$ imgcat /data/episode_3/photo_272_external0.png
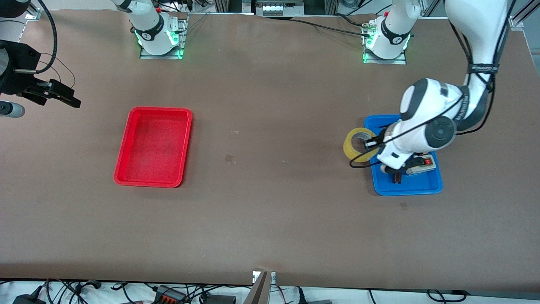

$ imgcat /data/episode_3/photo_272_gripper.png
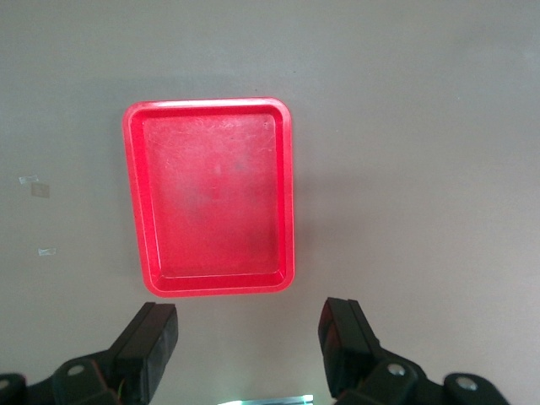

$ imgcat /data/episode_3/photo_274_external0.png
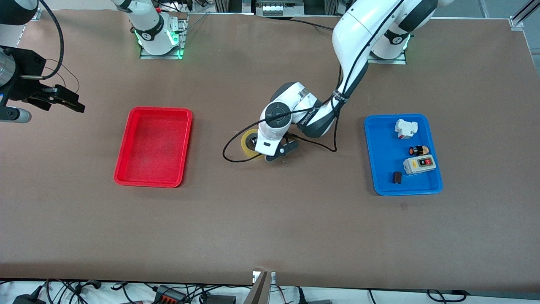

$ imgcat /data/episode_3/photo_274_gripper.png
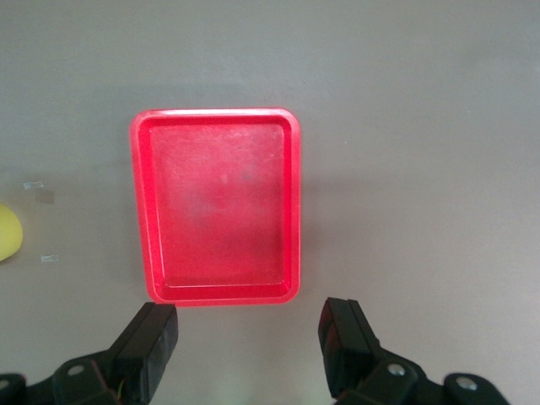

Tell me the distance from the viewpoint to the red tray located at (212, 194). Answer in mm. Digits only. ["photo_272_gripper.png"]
564

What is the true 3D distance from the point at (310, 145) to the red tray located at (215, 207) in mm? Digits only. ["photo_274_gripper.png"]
190

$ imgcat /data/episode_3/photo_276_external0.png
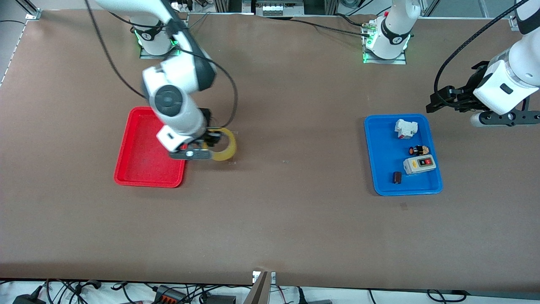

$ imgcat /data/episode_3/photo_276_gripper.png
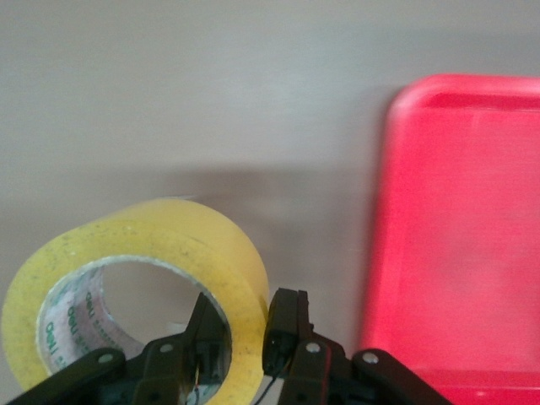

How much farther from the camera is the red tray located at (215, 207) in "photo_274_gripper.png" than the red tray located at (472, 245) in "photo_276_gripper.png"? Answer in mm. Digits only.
250

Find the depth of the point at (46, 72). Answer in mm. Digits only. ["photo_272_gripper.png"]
510

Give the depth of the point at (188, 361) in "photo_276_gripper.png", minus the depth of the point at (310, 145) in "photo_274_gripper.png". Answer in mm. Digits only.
-434

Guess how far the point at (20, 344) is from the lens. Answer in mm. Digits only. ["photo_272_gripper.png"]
619

